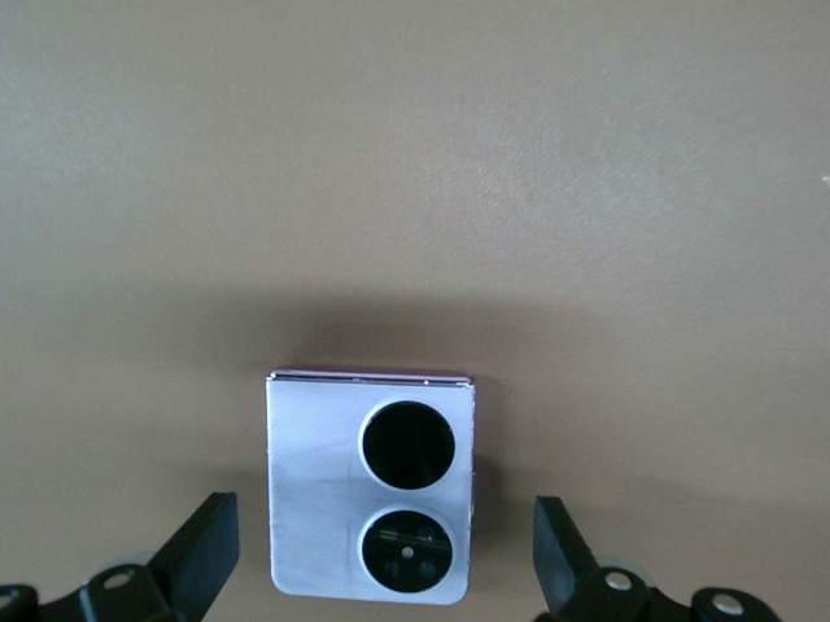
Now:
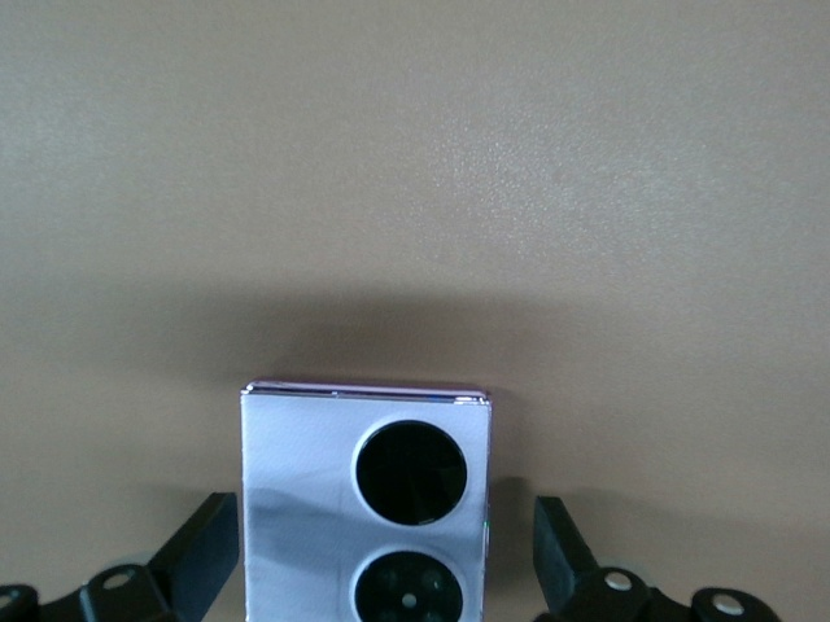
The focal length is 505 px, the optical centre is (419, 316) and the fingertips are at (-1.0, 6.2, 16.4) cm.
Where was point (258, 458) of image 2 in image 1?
[281, 433]
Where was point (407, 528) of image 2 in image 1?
[405, 491]
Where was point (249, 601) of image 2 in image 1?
[273, 554]
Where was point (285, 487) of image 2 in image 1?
[304, 458]
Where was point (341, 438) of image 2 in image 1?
[350, 417]
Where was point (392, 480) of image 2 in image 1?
[392, 451]
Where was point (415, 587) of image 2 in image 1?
[412, 541]
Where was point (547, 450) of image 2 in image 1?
[524, 428]
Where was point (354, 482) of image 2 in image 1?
[361, 453]
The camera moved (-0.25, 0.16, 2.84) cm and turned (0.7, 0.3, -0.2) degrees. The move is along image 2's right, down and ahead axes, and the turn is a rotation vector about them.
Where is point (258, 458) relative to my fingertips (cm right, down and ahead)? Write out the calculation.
Same point in image 1: (281, 433)
Lens distortion: small
With the camera's turn undone = (281, 433) rotated by (-0.7, -0.3, 0.2) degrees = (277, 439)
Shift in x = 277 - 258 = 19 px
Pixels from centre = 277 - 419 = -142 px
Depth = (focal length × move right - pixels from centre × move ahead) / shift = (505 × (-0.25) - (-142) × 2.84) / 19 = (-126.25 - (-403.28)) / 19 = 277.03 / 19 = 14.6 cm
Right of the camera = (x - centre x) × depth / focal length = (258 - 419) × 14.6 / 505 = -4.7 cm
Down from the camera = (y - centre y) × depth / focal length = (458 - 316) × 14.6 / 505 = 4.1 cm
Offset = (right, down, depth) - fingertips = (-4.7, 4.1, 14.6) - (-1.0, 6.2, 16.4) = (-3.7, -2.1, -1.8) cm
Is that point where the fingertips would close? no
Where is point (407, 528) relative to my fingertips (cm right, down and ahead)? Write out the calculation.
Same point in image 1: (405, 491)
Lens distortion: small
With the camera's turn undone = (405, 491) rotated by (-0.7, -0.3, 0.2) degrees = (402, 498)
Shift in y = 498 - 528 = -30 px
Pixels from centre = 498 - 316 = 182 px
Depth = (focal length × move down - pixels from centre × move ahead) / shift = (505 × 0.16 - 182 × 2.84) / (-30) = (80.8 - 516.88) / (-30) = -436.08 / (-30) = 14.5 cm
Right of the camera = (x - centre x) × depth / focal length = (407 - 419) × 14.5 / 505 = -0.3 cm
Down from the camera = (y - centre y) × depth / focal length = (528 - 316) × 14.5 / 505 = 6.1 cm
Offset = (right, down, depth) - fingertips = (-0.3, 6.1, 14.5) - (-1.0, 6.2, 16.4) = (0.7, -0.1, -1.9) cm
Is that point where the fingertips would close? yes
